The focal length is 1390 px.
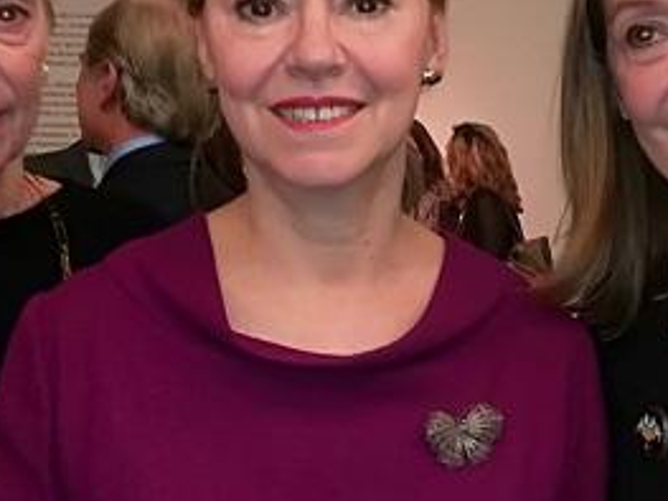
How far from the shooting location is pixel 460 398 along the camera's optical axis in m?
1.47

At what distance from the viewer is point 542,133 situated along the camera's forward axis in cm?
563

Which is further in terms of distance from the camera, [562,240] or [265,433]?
[562,240]

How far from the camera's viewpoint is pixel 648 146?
5.13 ft

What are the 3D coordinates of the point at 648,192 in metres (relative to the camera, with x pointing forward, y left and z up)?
(1.77, -0.41, 0.08)

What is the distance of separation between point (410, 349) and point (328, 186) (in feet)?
0.63

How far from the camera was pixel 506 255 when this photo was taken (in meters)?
4.76

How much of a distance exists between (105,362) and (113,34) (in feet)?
5.98

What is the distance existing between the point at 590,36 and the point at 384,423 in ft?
1.90

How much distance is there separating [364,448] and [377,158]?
30 cm

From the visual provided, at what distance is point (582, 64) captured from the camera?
173 cm

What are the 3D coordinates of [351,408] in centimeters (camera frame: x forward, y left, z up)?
(145, -2, -16)

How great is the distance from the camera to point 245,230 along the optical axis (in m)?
1.59

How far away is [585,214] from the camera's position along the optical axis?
177 centimetres

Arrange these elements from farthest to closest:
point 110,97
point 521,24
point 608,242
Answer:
point 521,24 > point 110,97 > point 608,242

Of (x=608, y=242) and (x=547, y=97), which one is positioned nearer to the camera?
(x=608, y=242)

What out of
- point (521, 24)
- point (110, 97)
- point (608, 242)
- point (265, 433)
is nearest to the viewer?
point (265, 433)

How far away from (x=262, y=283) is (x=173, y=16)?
171 centimetres

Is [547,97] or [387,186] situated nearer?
[387,186]

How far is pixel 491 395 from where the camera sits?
1484mm

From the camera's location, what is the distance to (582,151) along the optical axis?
1.78 m

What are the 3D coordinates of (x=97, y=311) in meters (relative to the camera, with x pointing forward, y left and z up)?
(1.50, 0.25, -0.06)

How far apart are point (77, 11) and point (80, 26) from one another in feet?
0.21
